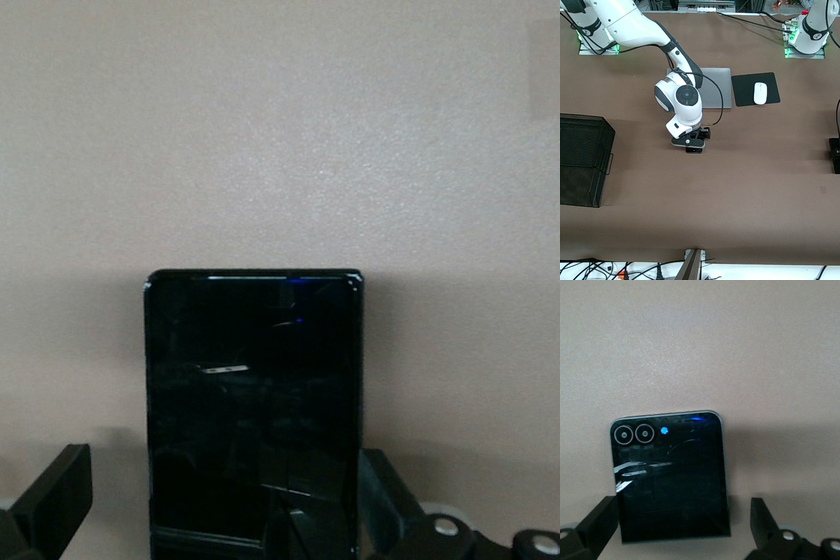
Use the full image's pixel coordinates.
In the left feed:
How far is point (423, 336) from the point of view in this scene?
0.480ft

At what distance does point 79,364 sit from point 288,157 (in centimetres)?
10.2

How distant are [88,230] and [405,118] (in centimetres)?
11.0

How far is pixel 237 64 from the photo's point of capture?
14.3 centimetres

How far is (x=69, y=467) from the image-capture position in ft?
0.425

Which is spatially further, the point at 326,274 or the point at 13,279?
the point at 13,279

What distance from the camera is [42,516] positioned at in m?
0.113

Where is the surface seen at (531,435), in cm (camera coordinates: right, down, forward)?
(7.9, 4.9, 14.6)

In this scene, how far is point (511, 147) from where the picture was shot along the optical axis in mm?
139

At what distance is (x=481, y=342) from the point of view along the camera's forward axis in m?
0.145

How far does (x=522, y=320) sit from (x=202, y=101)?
0.400 feet

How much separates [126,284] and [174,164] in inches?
1.71

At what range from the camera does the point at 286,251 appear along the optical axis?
147 mm

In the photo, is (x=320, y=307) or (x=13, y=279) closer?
(x=320, y=307)

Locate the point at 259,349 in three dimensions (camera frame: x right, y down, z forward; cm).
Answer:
(-0.6, 2.1, 13.6)

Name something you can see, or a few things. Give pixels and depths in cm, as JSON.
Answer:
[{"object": "longer black slab phone", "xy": [253, 408], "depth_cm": 13.8}]

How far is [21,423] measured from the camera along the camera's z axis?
0.160m
